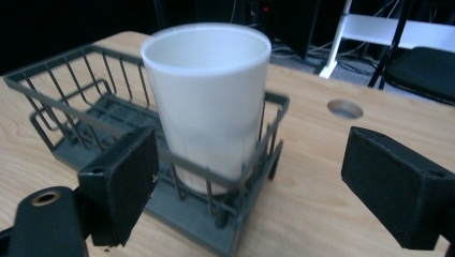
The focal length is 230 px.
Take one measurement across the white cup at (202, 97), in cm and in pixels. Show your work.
True size ~ 6.1 cm
Edge pixels: (153, 90), (261, 106)
Size in the image = sqrt((261 - 153)**2 + (106 - 90)**2) = 109 px
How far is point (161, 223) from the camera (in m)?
0.208
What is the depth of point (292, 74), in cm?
42.9
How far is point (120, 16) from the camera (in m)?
1.241
